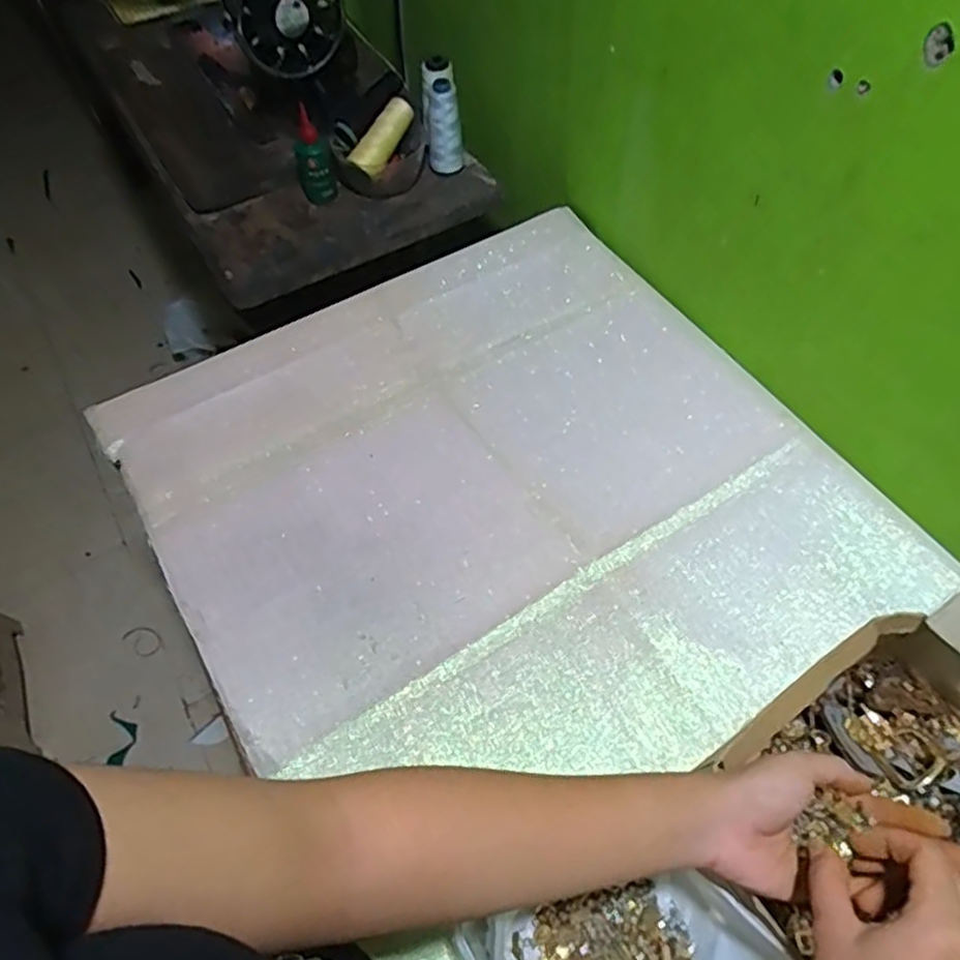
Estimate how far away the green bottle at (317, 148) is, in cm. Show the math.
Endpoints: (300, 103), (324, 204)
Physical size ~ 13.3 cm
Apparent size = sqrt((324 - 300)**2 + (204 - 103)**2) = 104 px
Focal length ~ 690 px
Distance from the camera = focal length * physical size / apparent size = 690 * 13.3 / 104 = 88.2 cm
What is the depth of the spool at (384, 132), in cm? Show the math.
Endpoints: (409, 103), (360, 169)
Physical size ~ 10.6 cm
Apparent size = sqrt((409 - 360)**2 + (169 - 103)**2) = 82 px
Distance from the camera = focal length * physical size / apparent size = 690 * 10.6 / 82 = 89.2 cm
